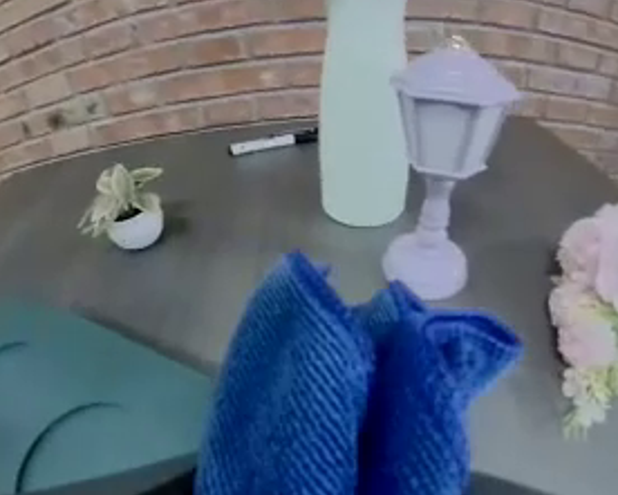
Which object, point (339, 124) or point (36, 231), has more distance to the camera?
point (36, 231)

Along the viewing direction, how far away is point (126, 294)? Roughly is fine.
about 12 in

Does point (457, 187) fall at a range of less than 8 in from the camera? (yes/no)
no

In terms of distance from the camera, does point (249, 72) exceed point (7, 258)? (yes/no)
yes

